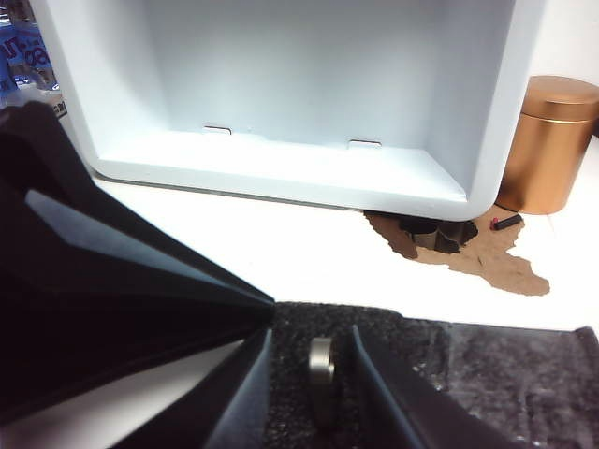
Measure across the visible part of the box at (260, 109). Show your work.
Real span ≈ 23.8 cm
Opposite edges: (69, 109), (518, 109)
Span in the image = 518 − 69 = 449 px
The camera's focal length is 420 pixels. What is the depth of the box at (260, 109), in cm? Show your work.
Distance from the camera = focal length × real span ÷ span in the image = 420 × 23.8 ÷ 449 = 22.3 cm
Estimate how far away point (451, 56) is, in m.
0.20
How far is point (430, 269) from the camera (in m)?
0.20
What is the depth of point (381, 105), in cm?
23.8
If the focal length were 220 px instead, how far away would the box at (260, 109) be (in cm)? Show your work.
Distance from the camera = focal length × real span ÷ span in the image = 220 × 23.8 ÷ 449 = 11.7 cm
